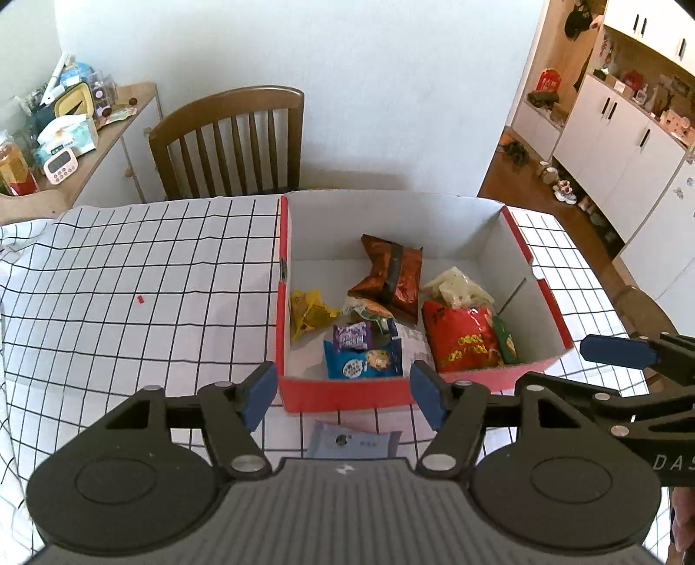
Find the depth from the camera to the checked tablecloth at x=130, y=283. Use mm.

about 380 millimeters

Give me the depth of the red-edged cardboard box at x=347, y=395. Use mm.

about 261 millimeters

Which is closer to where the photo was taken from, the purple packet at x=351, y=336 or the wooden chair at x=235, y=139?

the purple packet

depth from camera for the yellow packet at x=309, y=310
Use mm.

about 344 millimeters

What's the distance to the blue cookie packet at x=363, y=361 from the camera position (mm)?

about 309 millimeters

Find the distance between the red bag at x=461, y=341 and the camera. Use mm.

about 309 millimeters

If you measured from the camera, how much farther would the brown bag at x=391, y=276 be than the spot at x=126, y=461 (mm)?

about 315 millimeters

